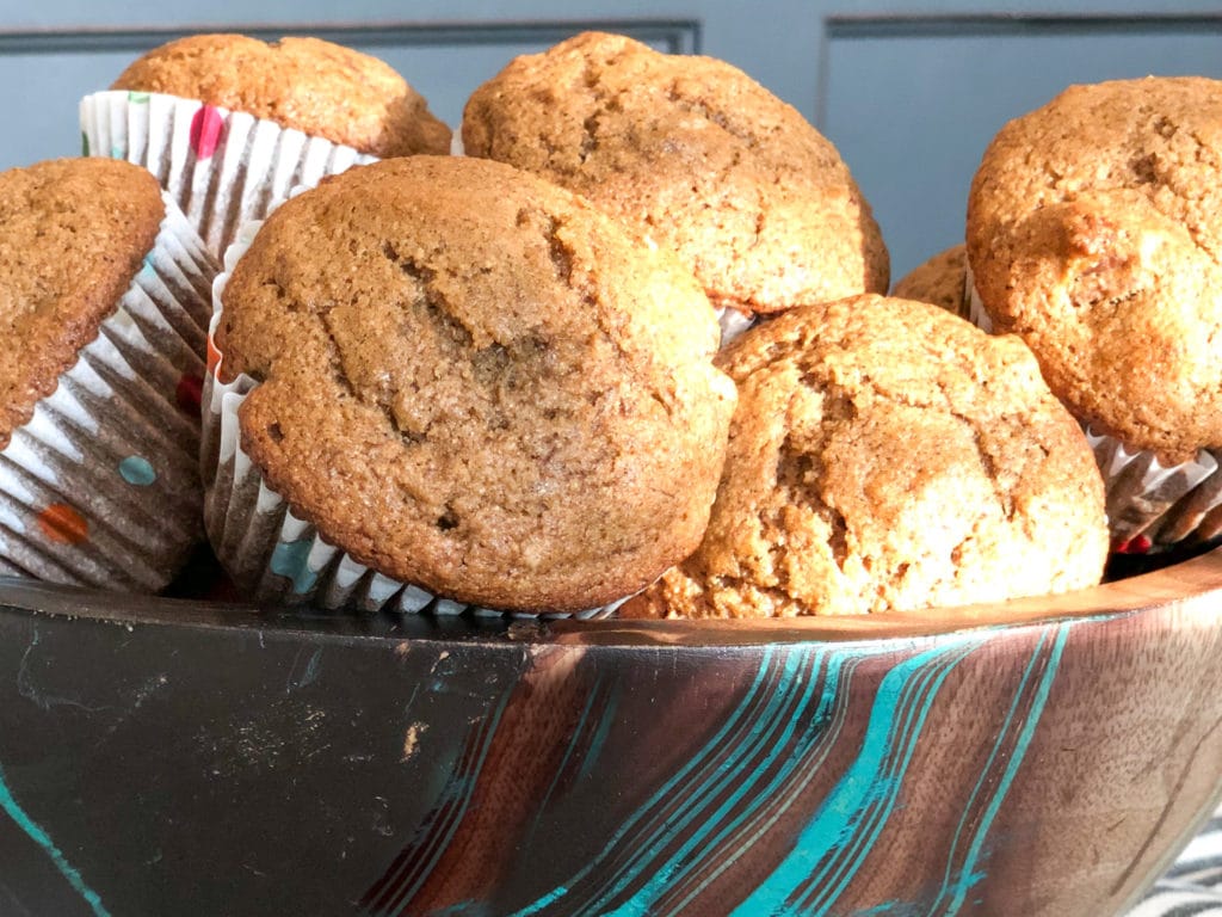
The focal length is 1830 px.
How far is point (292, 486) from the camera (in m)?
0.243
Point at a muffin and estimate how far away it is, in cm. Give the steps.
Location: (458, 399)
Edge pixels: (209, 380), (729, 413)
Apparent size = √((729 − 209)² + (413 − 380)²) = 521 px
Physical size ≈ 7.0 cm
Distance from the camera = focal length × physical size / apparent size = 1830 × 7.0 / 521 = 24.6 cm
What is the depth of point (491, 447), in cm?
24.2
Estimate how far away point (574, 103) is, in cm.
30.9
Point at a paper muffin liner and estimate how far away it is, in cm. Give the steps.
Location: (273, 525)
Edge pixels: (204, 379), (372, 610)
Apparent size = √((372 − 204)² + (610 − 379)²) = 286 px
Physical size ≈ 4.0 cm
Distance from the camera = focal length × physical size / apparent size = 1830 × 4.0 / 286 = 25.6 cm
